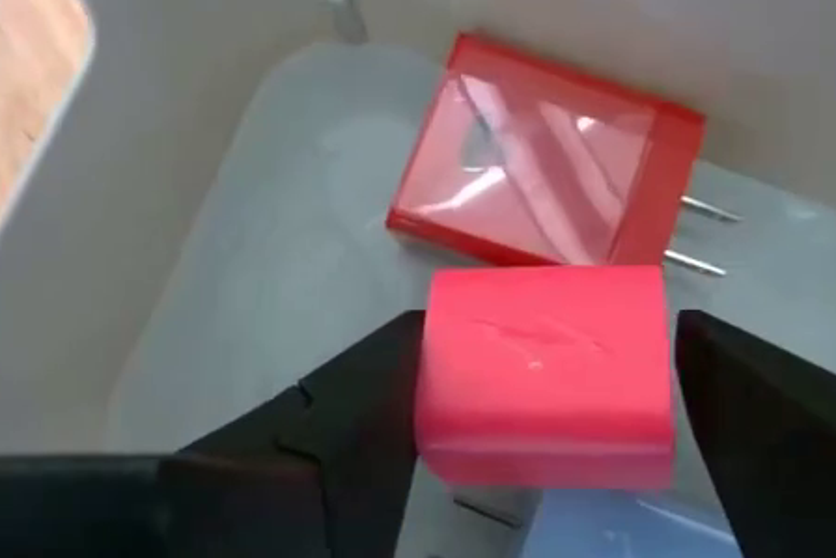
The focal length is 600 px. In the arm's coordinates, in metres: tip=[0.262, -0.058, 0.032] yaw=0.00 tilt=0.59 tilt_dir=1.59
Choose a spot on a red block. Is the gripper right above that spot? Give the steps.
Red block: pixel (545, 376)
Where the gripper would land: (552, 332)
Offset right in the image: about -0.003 m
Offset up in the image: about -0.008 m
Image right, in the arm's axes = (cos(yaw), sin(yaw)) = (cos(0.00), sin(0.00)) = (1.000, 0.000)
Image up, in the arm's axes = (-sin(yaw), cos(yaw)) = (0.000, 1.000)
Move = offset right * image right + offset up * image up = -0.003 * (1.000, 0.000) + (-0.008) * (0.000, 1.000) = (-0.003, -0.008) m
New position = tip + move = (0.262, -0.058) + (-0.003, -0.008) = (0.259, -0.066) m
Distance to move = sqrt((-0.003)^2 + (-0.008)^2) = 0.009 m
Lined up (within 0.02 m)? 0.009 < 0.02, so yes
